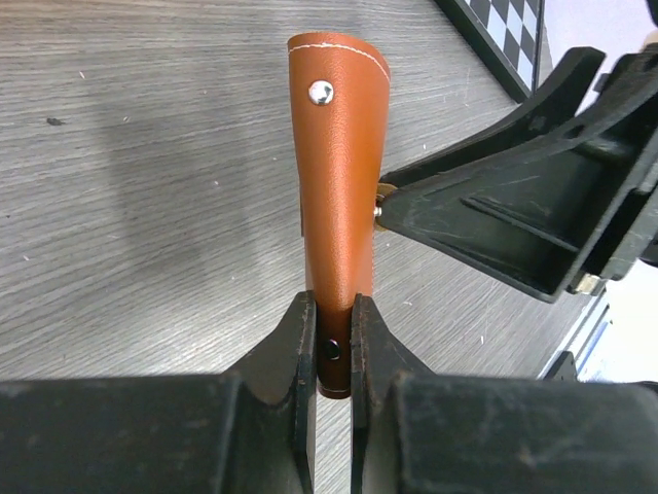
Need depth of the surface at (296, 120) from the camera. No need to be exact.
about 12 cm
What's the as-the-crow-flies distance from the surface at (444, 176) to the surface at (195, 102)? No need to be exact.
about 14 cm
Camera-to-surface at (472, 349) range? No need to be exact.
about 41 cm
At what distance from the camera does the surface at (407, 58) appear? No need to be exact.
about 38 cm
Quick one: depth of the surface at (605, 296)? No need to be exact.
about 71 cm
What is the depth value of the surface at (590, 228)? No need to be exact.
about 17 cm
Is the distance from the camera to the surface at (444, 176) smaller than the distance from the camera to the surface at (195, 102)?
yes
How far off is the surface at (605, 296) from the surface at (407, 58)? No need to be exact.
about 57 cm
